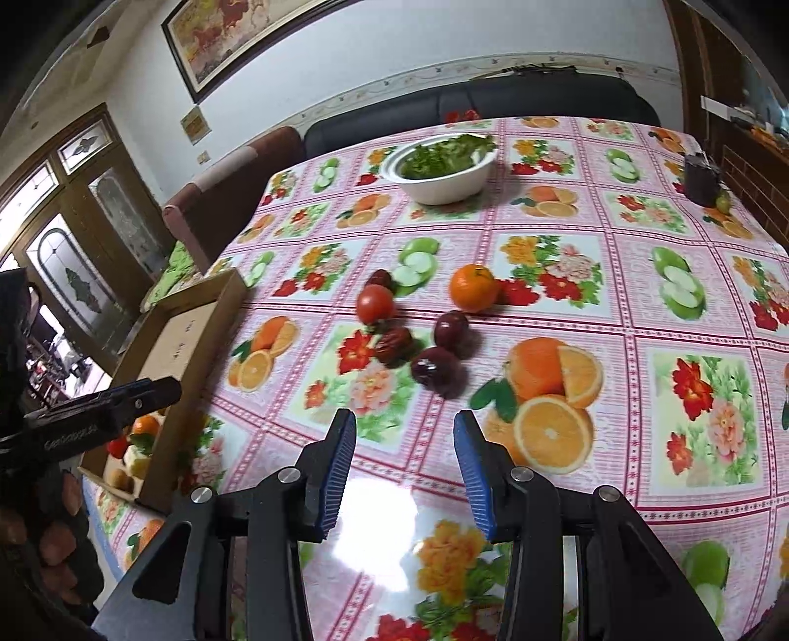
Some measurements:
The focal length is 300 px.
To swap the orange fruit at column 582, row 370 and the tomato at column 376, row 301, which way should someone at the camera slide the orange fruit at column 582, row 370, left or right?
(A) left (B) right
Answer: A
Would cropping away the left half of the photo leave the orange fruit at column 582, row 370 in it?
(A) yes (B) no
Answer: A
